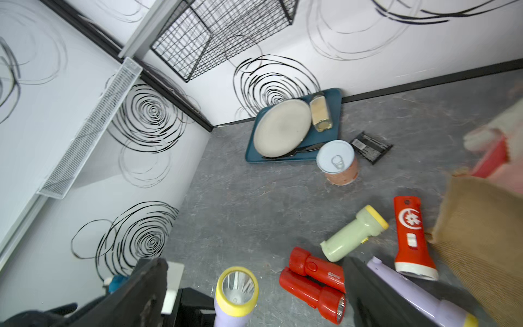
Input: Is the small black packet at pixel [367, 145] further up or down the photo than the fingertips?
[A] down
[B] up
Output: B
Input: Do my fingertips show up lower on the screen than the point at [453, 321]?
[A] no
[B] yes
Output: A
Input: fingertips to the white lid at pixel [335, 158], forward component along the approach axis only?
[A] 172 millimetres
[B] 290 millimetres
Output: B
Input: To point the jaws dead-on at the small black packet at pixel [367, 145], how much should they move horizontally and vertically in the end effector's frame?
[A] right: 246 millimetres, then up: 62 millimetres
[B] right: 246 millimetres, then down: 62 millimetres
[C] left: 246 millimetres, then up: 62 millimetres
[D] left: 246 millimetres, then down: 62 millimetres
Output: B
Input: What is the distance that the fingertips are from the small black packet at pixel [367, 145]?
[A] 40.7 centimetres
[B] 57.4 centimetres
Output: A
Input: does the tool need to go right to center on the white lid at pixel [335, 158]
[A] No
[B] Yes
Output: B
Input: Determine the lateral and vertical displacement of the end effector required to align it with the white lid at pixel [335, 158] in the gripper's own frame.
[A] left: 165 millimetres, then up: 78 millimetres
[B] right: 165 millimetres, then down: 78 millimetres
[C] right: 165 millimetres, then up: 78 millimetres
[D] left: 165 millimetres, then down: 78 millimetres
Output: B
